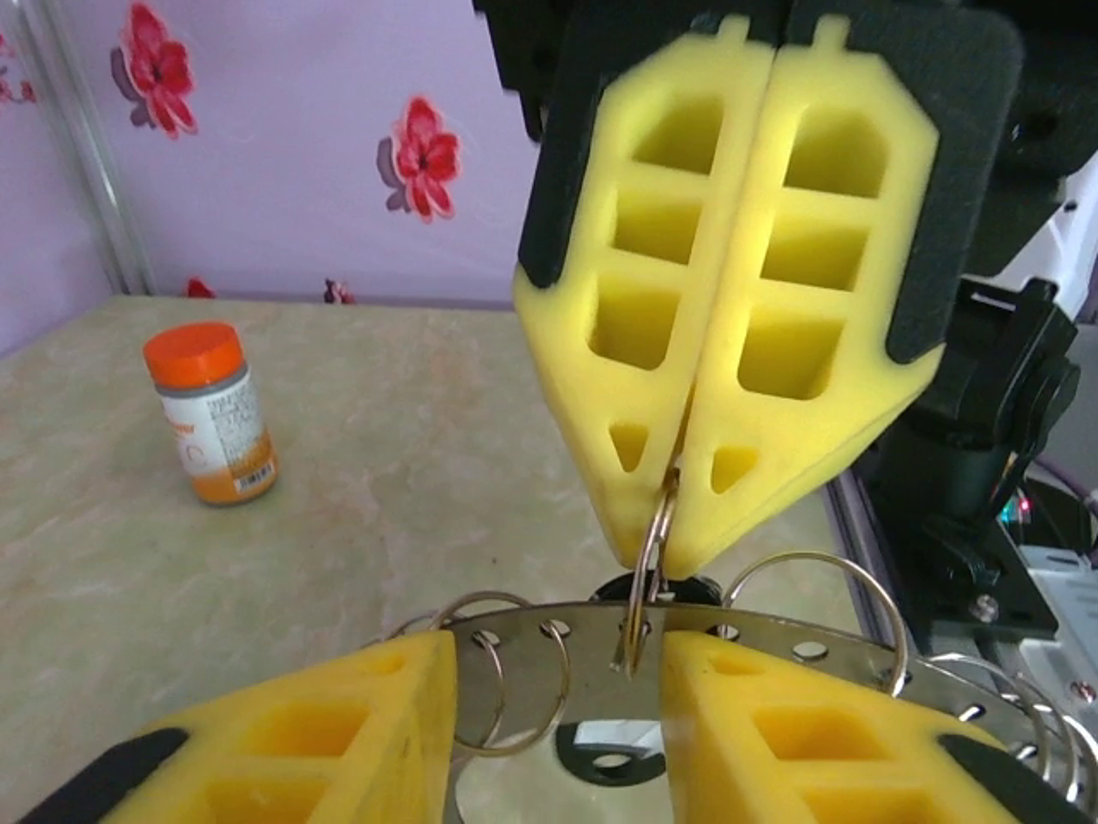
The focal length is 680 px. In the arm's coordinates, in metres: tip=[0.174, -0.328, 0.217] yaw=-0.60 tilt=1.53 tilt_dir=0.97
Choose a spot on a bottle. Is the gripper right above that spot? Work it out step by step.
Bottle: pixel (196, 361)
Spot straight below the gripper: (560, 702)
Error right in the picture ≈ -0.210 m
Error up in the picture ≈ 0.272 m
Picture right, in the arm's axes = (cos(yaw), sin(yaw)) = (cos(-0.60), sin(-0.60)) = (0.825, -0.565)
Picture up, in the arm's axes = (-sin(yaw), cos(yaw)) = (0.565, 0.825)
Move = error right * picture right + error up * picture up = -0.210 * (0.825, -0.565) + 0.272 * (0.565, 0.825) = (-0.020, 0.343) m
Target = tip + move = (0.174, -0.328) + (-0.020, 0.343) = (0.154, 0.015) m
Length of the move = sqrt((-0.020)^2 + 0.343^2) = 0.344 m
Lined up (within 0.02 m)? 0.344 >= 0.02, so no
